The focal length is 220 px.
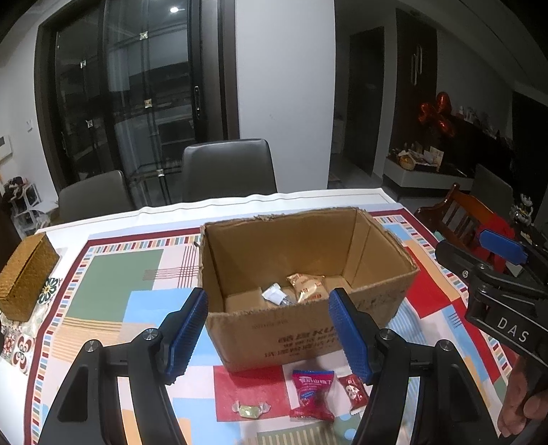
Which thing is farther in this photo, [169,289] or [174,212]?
[174,212]

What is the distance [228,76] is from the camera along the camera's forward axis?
103.0 centimetres

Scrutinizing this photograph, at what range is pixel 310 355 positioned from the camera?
0.250 meters

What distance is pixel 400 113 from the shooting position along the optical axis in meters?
1.957

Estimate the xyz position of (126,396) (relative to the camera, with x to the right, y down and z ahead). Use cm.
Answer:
(-20.9, 24.3, 18.3)

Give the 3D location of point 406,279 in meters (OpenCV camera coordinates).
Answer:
(0.140, 0.058, 0.195)

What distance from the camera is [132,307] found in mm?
318

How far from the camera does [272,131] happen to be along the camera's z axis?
125.5 cm

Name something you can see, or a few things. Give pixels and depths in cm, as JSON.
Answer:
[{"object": "cardboard box", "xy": [271, 254], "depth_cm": 32.2}, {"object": "wrapped candy", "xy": [251, 410], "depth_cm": 19.3}, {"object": "tablecloth", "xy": [121, 278], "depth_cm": 37.5}, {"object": "small red packet", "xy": [353, 392], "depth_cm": 20.1}]

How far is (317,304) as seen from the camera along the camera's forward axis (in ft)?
0.578

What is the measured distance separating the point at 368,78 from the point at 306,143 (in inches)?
82.17

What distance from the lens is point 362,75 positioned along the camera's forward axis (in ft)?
8.062

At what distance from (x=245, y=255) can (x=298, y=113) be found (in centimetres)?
115.7

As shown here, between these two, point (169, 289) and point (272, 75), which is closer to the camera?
point (169, 289)

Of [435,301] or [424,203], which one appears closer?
[435,301]

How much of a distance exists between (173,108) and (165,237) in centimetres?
107.6

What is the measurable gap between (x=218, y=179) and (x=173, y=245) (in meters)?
0.442

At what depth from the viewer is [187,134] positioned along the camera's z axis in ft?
4.202
